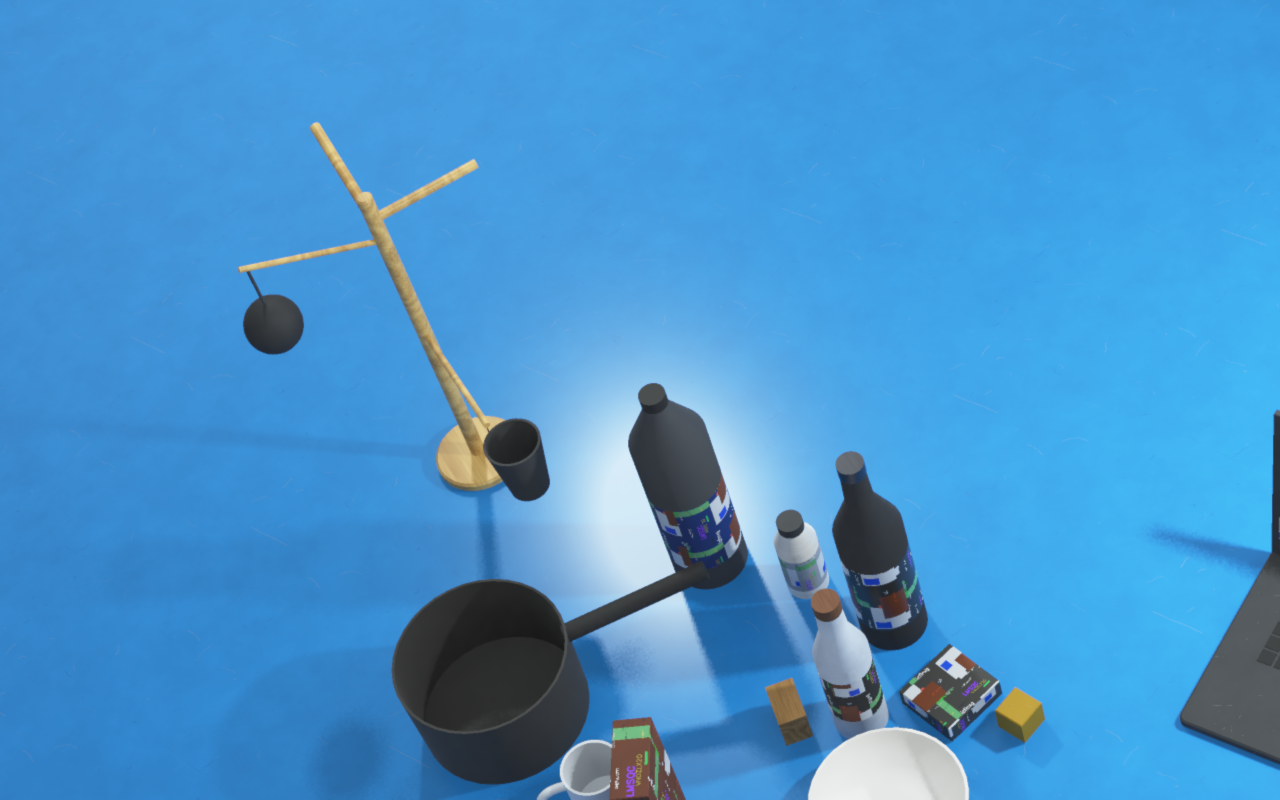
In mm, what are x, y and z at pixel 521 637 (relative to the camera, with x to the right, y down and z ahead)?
(-136, 272, 3182)

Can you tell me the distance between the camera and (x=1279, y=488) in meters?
2.941

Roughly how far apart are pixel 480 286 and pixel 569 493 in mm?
368

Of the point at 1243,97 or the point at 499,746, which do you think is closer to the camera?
the point at 499,746

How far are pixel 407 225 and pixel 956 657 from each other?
3.385 ft

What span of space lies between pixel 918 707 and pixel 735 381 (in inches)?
21.20

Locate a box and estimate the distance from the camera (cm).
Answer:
(950, 692), 298.2 cm

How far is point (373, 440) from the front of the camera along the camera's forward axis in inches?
134.57

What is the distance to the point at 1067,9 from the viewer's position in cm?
360.1

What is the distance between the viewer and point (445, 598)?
122.39 inches

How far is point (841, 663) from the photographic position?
9.479 feet

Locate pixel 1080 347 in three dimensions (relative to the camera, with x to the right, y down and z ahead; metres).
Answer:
(0.518, -0.062, 3.261)

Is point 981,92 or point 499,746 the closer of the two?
point 499,746

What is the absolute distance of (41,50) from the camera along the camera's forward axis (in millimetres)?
4011

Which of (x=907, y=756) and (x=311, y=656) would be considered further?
(x=311, y=656)

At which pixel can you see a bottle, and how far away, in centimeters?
(877,561), 292.9 centimeters

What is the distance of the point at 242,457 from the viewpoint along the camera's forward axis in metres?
3.449

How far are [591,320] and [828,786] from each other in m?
0.766

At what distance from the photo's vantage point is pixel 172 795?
3161 mm
